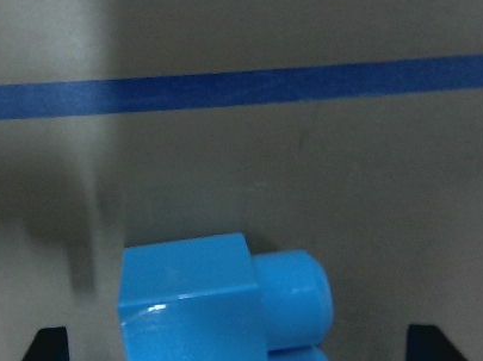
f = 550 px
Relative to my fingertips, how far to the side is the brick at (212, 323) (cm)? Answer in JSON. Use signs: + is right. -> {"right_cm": -0.9}
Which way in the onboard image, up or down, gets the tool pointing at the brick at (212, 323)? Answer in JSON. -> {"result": "up"}
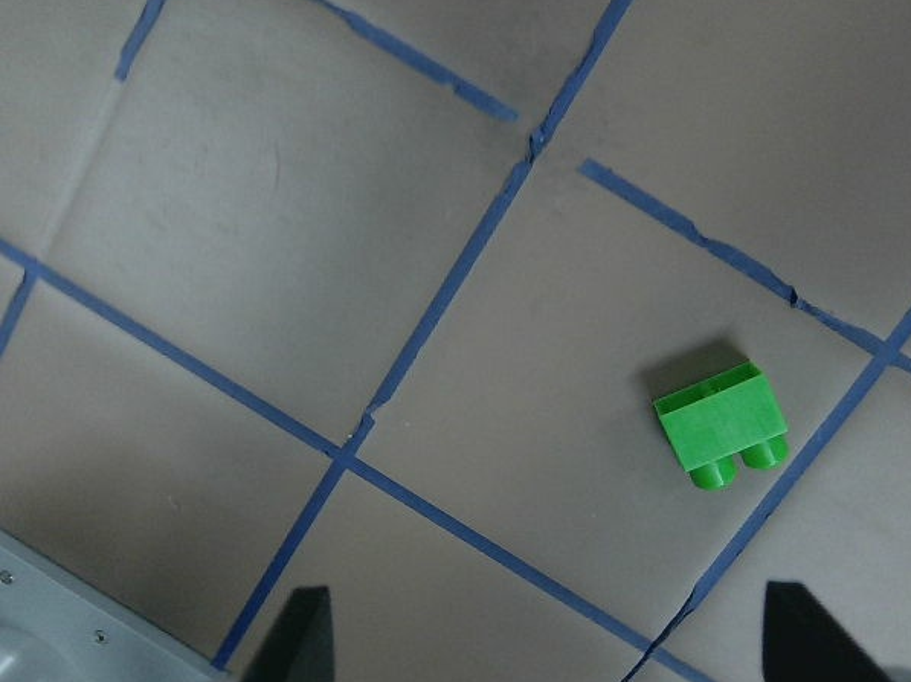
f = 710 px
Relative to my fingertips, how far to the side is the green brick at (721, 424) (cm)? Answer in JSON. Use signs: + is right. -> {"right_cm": 11.6}
